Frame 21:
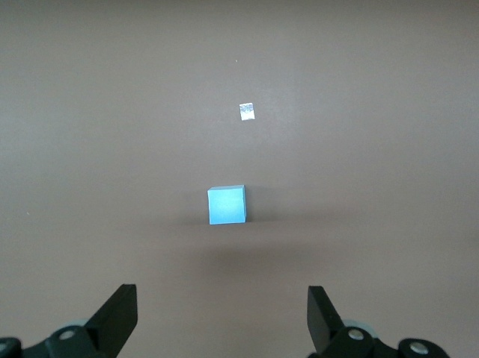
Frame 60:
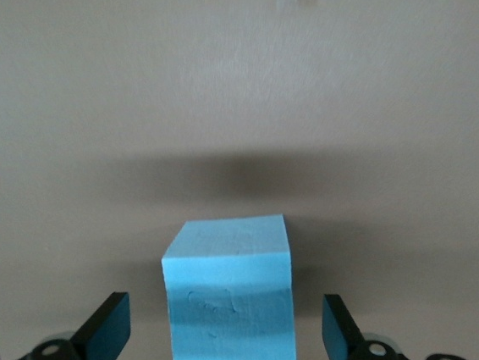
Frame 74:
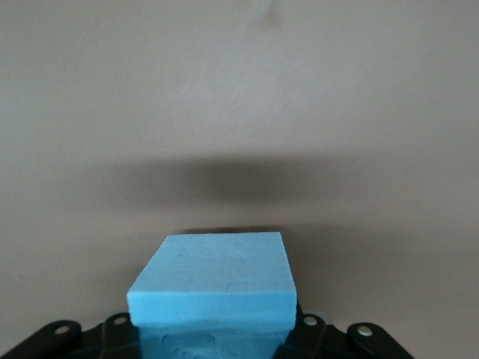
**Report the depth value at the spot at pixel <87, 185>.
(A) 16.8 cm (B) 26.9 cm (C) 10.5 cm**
A

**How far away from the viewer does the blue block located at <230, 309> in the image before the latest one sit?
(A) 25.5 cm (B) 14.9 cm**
B

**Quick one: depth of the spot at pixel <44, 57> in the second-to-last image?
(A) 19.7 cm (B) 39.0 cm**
A

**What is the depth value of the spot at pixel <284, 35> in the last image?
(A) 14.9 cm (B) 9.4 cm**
A

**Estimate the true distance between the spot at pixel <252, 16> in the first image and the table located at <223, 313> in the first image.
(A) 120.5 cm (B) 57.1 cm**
B

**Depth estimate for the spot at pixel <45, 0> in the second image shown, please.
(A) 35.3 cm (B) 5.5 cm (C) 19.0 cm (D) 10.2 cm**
C

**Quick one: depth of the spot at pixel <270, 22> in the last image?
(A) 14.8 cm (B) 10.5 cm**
A

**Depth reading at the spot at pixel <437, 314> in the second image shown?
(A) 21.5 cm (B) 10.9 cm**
A

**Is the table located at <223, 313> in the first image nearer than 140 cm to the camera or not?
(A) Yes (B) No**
A

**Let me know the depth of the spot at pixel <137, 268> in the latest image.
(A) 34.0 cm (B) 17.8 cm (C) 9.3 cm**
B

